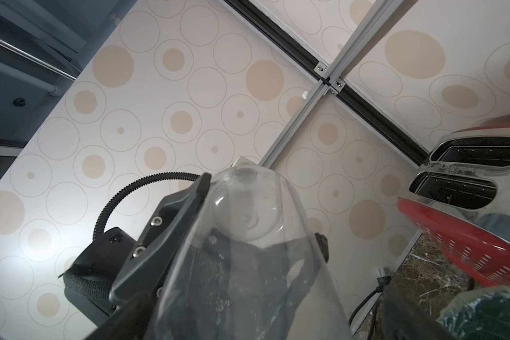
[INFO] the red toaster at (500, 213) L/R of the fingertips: right
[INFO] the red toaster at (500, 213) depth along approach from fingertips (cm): 14.7
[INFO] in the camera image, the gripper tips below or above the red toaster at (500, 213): below
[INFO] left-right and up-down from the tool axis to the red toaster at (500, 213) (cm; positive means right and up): 25.1, -6.8
